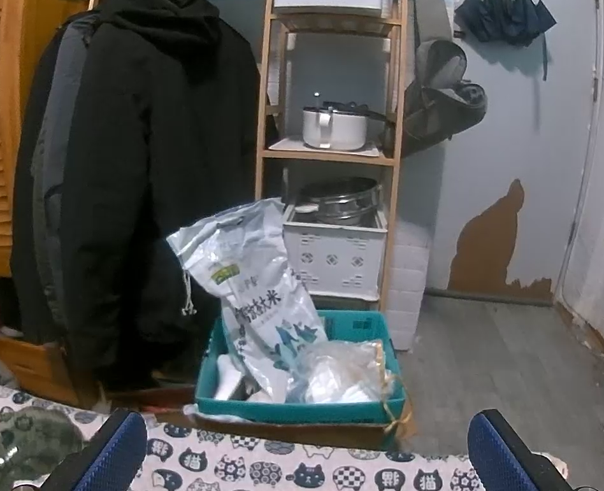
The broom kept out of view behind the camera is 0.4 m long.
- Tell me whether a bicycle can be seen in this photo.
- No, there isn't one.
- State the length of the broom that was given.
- The broom is 0.4 m long.
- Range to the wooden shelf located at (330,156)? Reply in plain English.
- In camera coordinates, the wooden shelf located at (330,156) has a depth of 0.813 meters.
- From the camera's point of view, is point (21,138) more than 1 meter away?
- No.
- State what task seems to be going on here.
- The gripper is open and empty above a patterned cloth, so no specific task is clear yet.
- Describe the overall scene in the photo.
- This is a cluttered indoor space with dark coats hanging on the left and a wooden rack holding cookware in the middle. A teal bin filled with bags sits in front of the rack, and a cat-patterned cloth runs along the bottom of the view. On the right is a pale door with a brown patch where the surface looks worn away.
